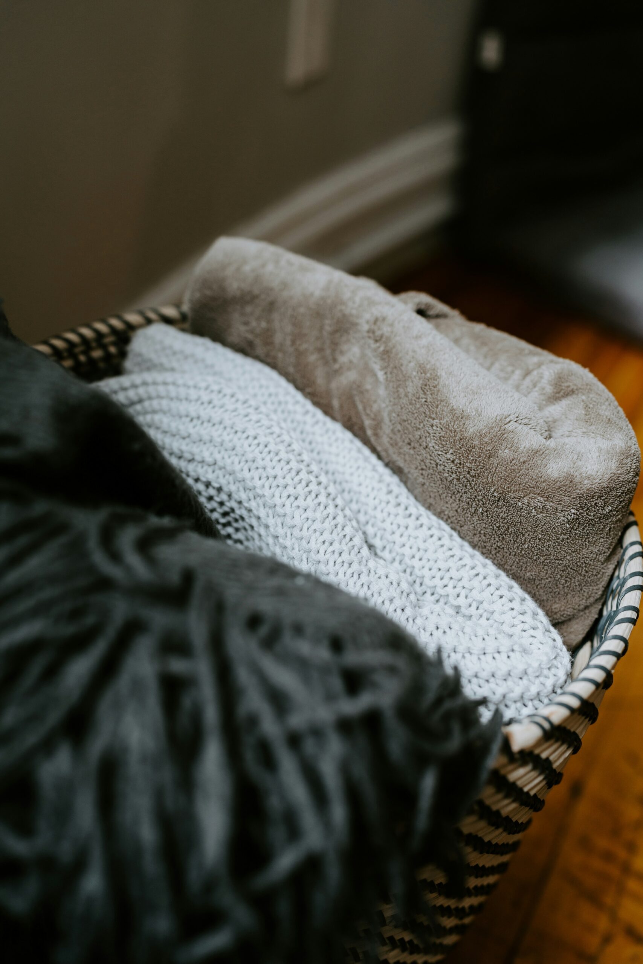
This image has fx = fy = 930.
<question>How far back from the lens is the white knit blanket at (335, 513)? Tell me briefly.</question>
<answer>Somewhere near 64.2 centimeters.</answer>
